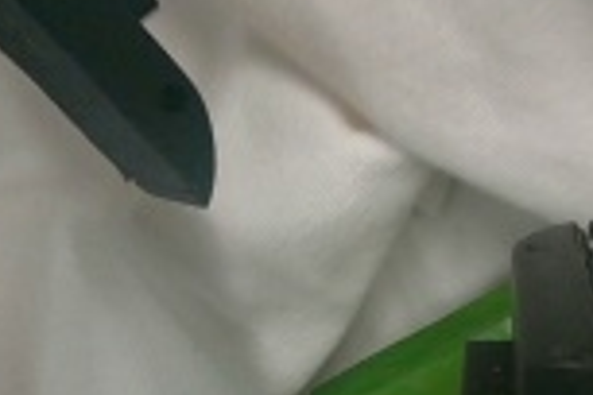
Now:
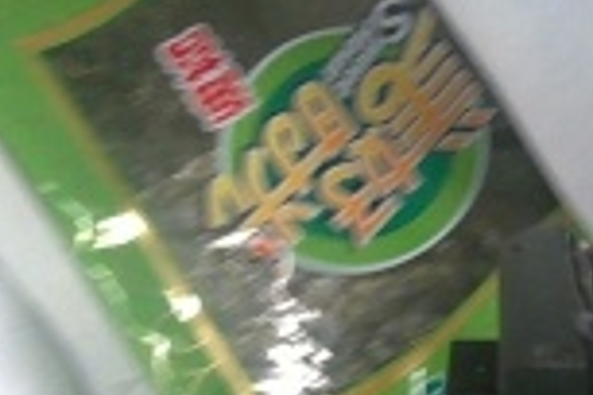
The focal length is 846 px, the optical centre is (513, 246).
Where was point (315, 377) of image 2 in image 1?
out of view
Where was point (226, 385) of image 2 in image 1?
out of view
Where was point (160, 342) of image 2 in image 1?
out of view
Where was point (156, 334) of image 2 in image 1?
out of view
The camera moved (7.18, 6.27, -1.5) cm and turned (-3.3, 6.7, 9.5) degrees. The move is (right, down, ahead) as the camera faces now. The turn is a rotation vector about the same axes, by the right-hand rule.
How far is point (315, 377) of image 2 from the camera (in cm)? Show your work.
Match in image 1: out of view, so can't triangulate
Estimated depth ~ 14.9 cm
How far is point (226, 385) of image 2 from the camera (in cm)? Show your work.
Match in image 1: out of view, so can't triangulate
Estimated depth ~ 14.7 cm
